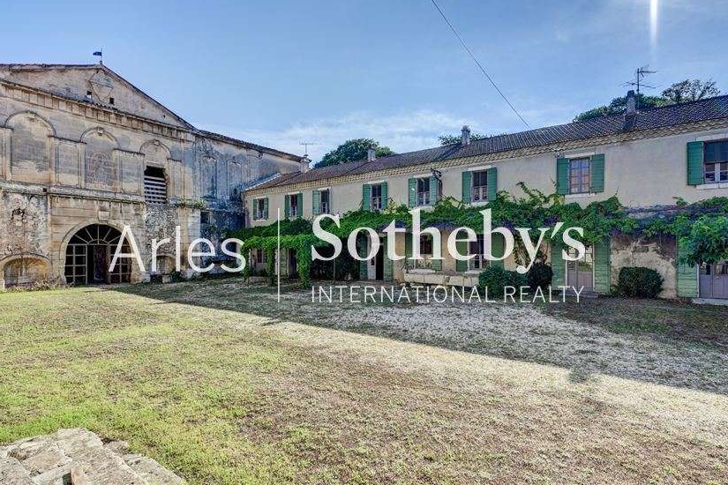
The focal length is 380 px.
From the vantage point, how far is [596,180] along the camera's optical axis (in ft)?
46.6

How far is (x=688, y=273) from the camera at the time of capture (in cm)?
1270

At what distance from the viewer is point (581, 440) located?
3538 millimetres

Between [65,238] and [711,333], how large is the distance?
2237 cm

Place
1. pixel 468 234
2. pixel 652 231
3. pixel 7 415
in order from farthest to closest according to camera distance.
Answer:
pixel 468 234
pixel 652 231
pixel 7 415

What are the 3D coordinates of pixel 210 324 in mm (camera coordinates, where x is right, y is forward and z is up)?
(-3531, 8497, -1894)

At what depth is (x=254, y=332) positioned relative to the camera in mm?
7825

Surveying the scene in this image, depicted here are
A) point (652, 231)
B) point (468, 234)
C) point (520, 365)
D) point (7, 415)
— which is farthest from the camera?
point (468, 234)

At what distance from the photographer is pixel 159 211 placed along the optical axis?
65.9ft

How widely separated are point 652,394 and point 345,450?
12.9ft

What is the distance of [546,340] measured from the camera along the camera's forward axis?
293 inches

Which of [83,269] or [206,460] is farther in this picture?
[83,269]

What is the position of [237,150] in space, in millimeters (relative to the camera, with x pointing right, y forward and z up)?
(-8267, 24619, 5951)

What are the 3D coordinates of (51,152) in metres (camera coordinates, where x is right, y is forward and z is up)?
(-13.95, 16.48, 3.97)

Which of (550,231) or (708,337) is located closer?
(708,337)

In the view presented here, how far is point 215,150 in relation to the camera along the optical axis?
2331 centimetres

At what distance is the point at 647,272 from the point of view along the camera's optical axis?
13046 millimetres

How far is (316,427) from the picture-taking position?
369 centimetres

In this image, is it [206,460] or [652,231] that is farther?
[652,231]

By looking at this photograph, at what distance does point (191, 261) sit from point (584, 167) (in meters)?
19.4

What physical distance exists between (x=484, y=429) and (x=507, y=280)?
35.2ft

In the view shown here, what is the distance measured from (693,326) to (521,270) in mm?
6147

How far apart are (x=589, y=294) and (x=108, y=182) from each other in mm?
21695
